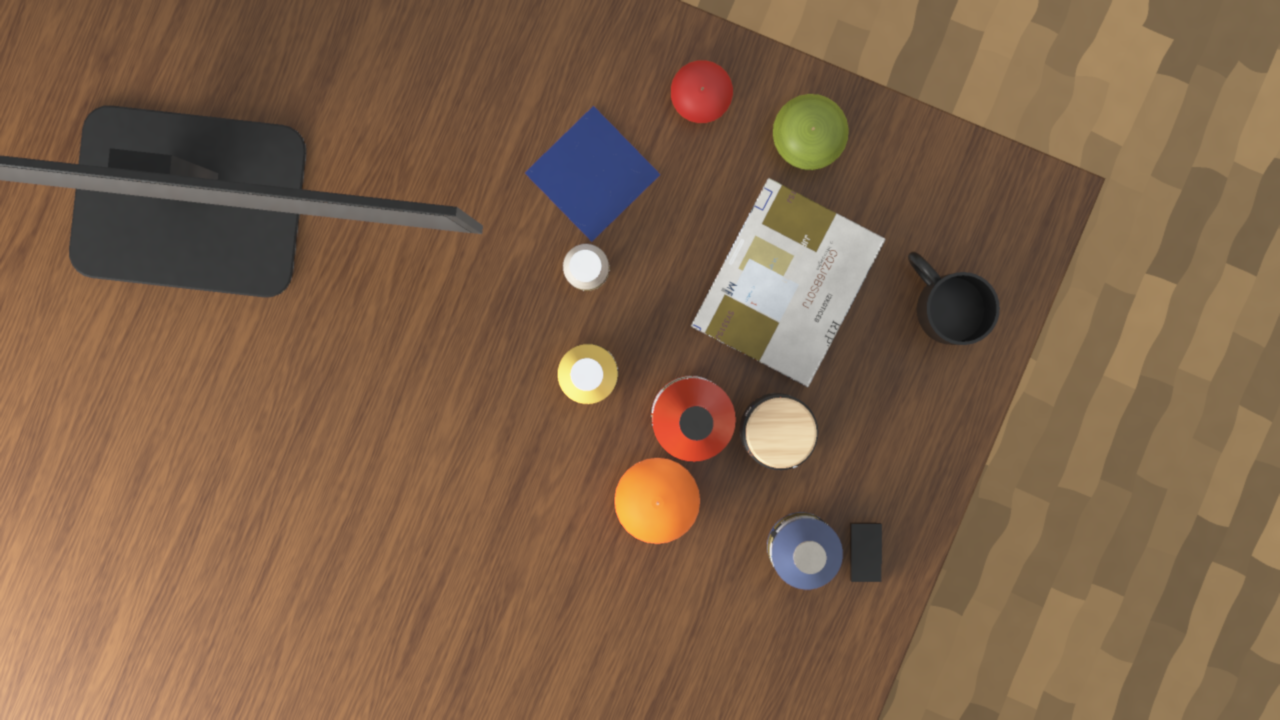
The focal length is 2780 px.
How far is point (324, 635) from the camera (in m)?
2.735
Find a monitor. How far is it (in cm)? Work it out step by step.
Location: (197, 229)
Edges: (230, 293), (249, 121)
Size in pixels = sqrt((249 - 230)^2 + (293 - 121)^2) = 173 px
Physical size ≈ 16.9 cm
Distance from the camera = focal length * physical size / size in pixels = 2780 * 16.9 / 173 = 271.6 cm
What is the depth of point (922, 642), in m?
3.461
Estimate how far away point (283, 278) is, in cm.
272.3
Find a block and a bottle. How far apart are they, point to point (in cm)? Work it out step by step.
Block: pixel (865, 552), depth ≈ 271.5 cm
Bottle: pixel (693, 418), depth ≈ 243.2 cm
Difference across the image ≈ 22.1 cm
Depth difference = 271.5 - 243.2 = 28.3 cm
Distance = sqrt(difference across the image^2 + depth difference^2) = sqrt(22.1^2 + 28.3^2) = 35.9 cm
